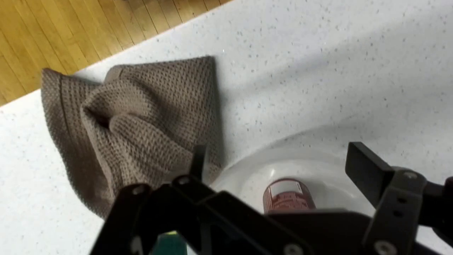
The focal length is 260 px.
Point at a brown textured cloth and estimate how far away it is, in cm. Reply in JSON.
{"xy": [129, 123], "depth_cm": 23.8}
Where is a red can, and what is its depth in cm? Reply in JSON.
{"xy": [287, 197], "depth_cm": 29.0}
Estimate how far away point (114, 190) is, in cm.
26.1
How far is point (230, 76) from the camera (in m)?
0.271
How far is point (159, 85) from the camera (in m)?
0.258
